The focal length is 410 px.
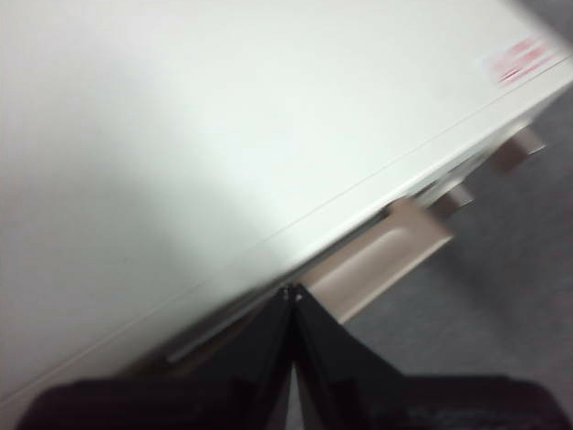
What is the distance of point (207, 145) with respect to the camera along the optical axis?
16.1cm

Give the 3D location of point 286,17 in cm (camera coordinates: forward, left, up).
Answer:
(19.5, 0.0, 9.2)

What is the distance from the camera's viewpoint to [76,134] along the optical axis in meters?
0.154

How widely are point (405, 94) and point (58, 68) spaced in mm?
145

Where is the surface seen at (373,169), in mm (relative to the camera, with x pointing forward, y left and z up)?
(169, -36, 19)

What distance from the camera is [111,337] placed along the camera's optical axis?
0.422 ft

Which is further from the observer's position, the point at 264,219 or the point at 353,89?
the point at 353,89

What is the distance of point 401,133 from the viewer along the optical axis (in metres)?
0.179

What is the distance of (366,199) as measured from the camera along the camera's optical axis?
16.3cm

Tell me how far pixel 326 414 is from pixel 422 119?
0.144m

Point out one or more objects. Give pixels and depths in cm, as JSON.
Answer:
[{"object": "red-printed sticker", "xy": [526, 60], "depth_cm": 21.2}, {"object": "bar handle", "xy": [381, 258], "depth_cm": 16.5}]

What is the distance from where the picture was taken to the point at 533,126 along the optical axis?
490 millimetres

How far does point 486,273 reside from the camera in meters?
0.394

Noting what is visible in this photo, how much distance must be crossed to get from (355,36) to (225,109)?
77mm

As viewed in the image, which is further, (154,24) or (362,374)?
(154,24)

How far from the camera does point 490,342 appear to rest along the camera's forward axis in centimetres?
36.5

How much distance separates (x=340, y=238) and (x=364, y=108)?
6.0cm
